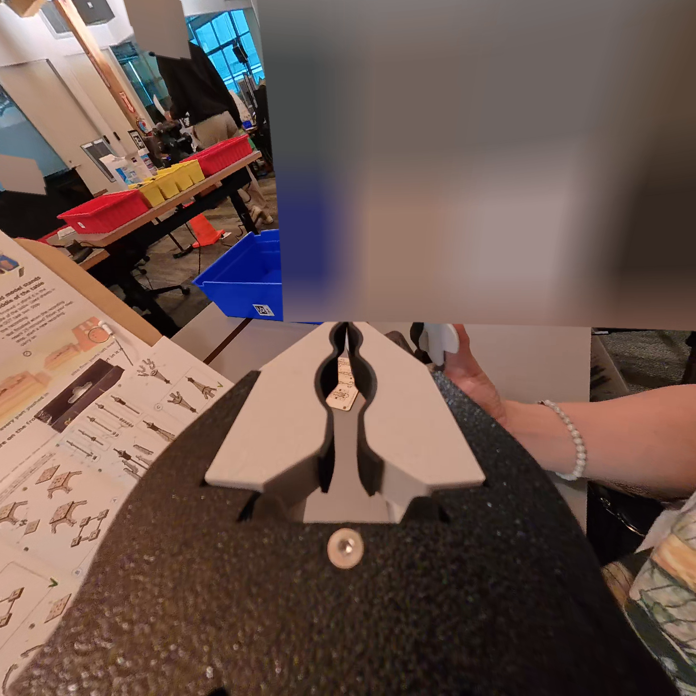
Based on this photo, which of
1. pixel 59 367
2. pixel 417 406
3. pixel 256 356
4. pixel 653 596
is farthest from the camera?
pixel 256 356

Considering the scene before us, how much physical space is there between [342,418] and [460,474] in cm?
34.2

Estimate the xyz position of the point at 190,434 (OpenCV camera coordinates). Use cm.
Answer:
(-4.1, 2.2, 7.5)

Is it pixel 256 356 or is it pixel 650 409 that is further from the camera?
pixel 256 356

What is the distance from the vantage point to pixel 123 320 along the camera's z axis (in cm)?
42.6

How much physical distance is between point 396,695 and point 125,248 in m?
1.986

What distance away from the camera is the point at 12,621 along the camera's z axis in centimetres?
28.0

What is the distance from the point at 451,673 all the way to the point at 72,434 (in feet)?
1.509

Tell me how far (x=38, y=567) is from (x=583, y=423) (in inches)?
21.93

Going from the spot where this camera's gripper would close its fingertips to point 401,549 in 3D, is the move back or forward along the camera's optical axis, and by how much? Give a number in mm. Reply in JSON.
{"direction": "back", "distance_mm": 103}

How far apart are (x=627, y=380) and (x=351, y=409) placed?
124.8 cm

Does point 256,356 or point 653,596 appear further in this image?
point 256,356

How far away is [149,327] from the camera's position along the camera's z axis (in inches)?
17.59

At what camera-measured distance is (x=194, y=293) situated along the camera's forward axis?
2.576 meters

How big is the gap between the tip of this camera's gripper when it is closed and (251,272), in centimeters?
64.7

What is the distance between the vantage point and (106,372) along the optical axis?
391 millimetres

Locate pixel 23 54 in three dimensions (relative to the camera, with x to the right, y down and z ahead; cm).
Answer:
(-531.3, -480.2, 478.5)

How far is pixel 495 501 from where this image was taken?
2.41 inches

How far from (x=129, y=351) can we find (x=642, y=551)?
2.049 feet

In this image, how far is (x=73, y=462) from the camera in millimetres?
341

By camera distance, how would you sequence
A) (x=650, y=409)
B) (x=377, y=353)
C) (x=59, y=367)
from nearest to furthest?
(x=377, y=353), (x=650, y=409), (x=59, y=367)

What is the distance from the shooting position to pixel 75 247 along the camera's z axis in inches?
55.78

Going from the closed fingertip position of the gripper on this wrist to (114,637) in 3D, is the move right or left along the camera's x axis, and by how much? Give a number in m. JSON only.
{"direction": "left", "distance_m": 0.033}

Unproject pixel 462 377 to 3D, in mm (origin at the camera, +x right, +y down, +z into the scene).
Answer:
(94, 24, 242)

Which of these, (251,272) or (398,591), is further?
(251,272)

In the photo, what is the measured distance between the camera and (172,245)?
11.994 feet

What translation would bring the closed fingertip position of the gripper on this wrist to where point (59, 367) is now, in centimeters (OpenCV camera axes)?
(-36.8, 3.9, 22.0)
